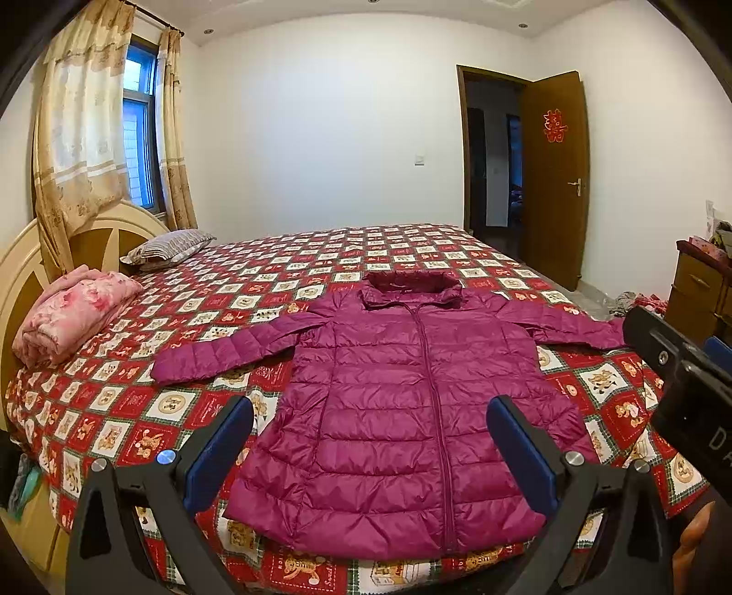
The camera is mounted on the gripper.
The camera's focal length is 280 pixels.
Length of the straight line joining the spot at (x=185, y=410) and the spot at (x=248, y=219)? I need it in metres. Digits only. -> 2.26
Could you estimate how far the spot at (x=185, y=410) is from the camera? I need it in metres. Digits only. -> 0.36
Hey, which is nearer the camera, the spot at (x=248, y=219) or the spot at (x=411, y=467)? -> spot at (x=411, y=467)
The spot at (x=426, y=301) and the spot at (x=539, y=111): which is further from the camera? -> spot at (x=539, y=111)
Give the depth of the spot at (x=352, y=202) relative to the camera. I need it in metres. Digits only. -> 2.30
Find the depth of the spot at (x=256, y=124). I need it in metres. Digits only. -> 1.87
